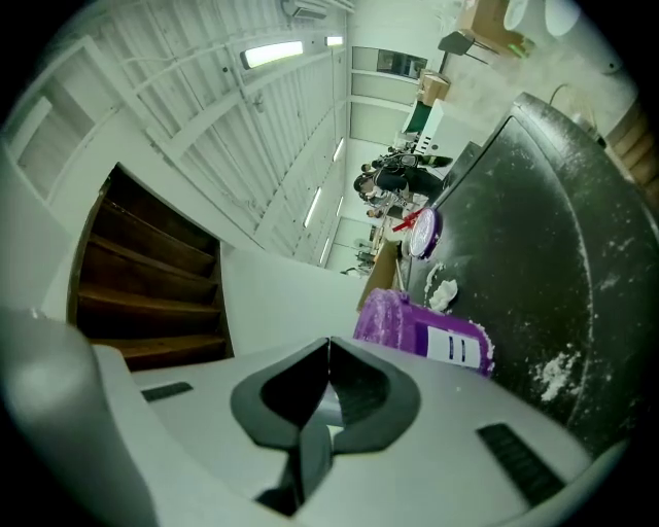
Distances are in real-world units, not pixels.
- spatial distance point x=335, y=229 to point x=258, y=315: 13.1 ft
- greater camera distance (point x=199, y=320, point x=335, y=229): point x=335, y=229
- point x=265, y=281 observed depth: 4.8 ft
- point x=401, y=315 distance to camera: 0.5 ft
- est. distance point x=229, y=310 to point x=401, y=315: 5.3 ft
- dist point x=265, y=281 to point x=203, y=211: 2.8 ft
